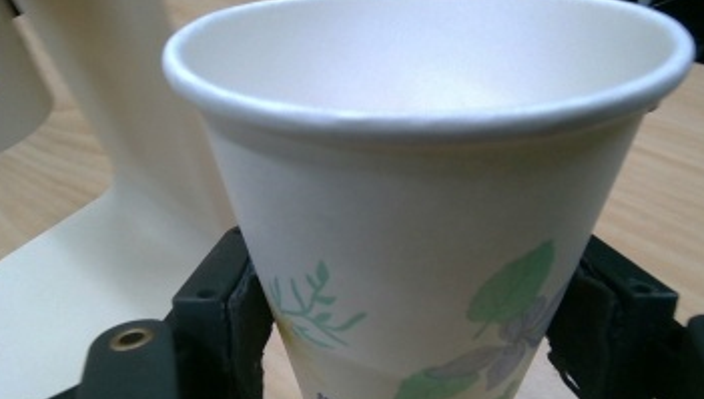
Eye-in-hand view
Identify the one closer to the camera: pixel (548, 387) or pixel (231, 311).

Should be pixel (231, 311).

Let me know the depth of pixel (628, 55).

Approximately 0.062 m.

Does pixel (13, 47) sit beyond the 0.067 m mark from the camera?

Yep

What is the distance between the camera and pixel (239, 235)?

That's 0.091 m.

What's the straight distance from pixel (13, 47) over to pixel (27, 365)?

Around 0.129 m.

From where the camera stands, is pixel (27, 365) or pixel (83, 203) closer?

Pixel (27, 365) is closer.

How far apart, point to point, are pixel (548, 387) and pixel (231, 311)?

Roughly 0.158 m.

